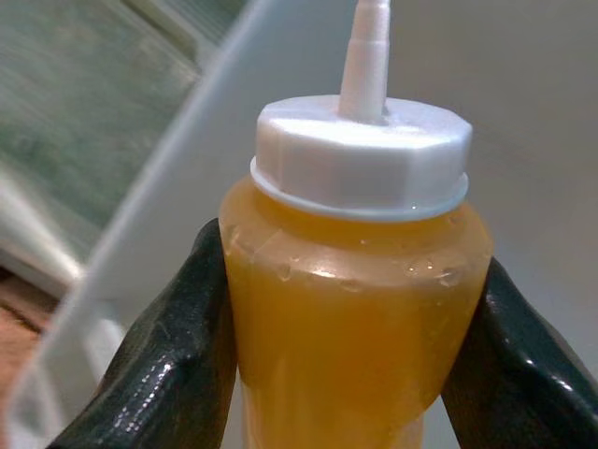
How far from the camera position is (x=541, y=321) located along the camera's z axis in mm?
60

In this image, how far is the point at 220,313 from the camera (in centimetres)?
6.3

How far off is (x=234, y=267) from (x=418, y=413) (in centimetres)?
4.4

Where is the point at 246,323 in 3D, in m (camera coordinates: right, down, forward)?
(-0.009, 0.018, 0.066)

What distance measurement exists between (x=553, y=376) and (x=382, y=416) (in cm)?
2.8

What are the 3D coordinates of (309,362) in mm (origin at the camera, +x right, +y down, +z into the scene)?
(2, 23, 62)

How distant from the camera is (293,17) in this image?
0.119m

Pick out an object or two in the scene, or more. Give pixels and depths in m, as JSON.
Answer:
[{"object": "yellow squeeze bottle", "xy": [350, 282], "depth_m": 0.054}]

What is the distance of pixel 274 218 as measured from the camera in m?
0.062

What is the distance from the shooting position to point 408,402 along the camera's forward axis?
66 mm

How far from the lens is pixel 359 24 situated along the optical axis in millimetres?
57

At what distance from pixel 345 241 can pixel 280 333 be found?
0.061ft

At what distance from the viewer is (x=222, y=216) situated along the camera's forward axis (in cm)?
6.9

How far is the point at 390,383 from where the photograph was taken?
6.2 cm

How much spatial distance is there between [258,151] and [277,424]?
51 millimetres
